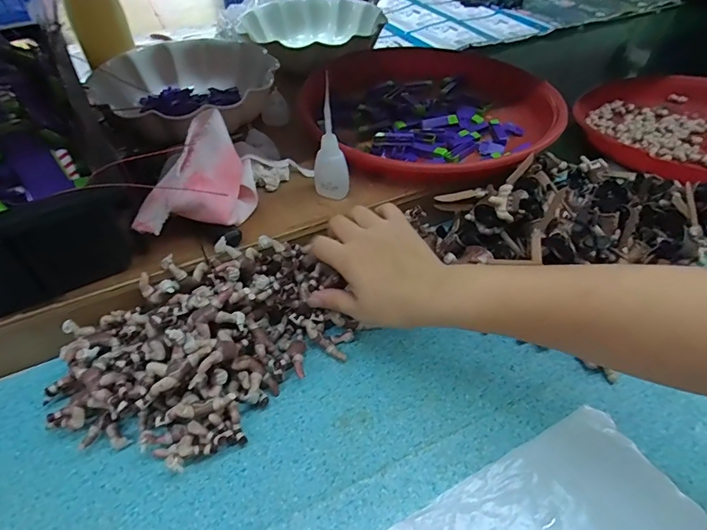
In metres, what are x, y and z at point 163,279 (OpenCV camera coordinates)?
(-0.166, 0.012, 0.384)

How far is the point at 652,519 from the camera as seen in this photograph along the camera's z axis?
12.14 inches

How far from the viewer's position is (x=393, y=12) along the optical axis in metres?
1.00

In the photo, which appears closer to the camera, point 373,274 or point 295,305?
point 373,274

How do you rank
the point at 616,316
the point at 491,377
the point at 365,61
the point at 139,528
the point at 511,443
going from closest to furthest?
the point at 616,316, the point at 139,528, the point at 511,443, the point at 491,377, the point at 365,61

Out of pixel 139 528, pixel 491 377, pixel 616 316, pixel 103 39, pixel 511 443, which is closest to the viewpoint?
pixel 616 316

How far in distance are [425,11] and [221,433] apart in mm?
998

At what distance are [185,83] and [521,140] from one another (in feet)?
1.48

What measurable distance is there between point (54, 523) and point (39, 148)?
27.7cm

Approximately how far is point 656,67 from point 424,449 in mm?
1318

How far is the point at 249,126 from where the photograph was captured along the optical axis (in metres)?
0.53

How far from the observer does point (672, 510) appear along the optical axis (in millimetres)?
312

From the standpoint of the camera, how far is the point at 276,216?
43.6 centimetres

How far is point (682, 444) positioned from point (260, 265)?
37.7 cm

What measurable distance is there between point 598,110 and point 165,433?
719 millimetres

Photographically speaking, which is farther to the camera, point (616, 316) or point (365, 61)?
point (365, 61)

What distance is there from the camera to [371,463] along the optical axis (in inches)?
13.07

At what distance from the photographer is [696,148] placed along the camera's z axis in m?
0.58

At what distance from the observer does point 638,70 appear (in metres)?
1.21

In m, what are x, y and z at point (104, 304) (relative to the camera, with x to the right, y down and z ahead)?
(-0.216, 0.034, 0.382)

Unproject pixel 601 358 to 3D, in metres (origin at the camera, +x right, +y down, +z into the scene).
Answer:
(0.160, 0.060, 0.283)

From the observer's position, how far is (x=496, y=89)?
0.61m

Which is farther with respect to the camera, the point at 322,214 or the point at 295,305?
the point at 322,214
